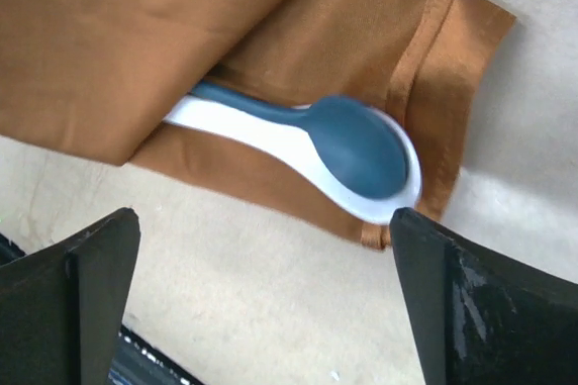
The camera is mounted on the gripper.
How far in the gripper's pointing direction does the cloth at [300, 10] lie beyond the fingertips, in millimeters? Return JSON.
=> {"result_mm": 56}
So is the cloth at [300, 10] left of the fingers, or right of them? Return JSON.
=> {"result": "right"}
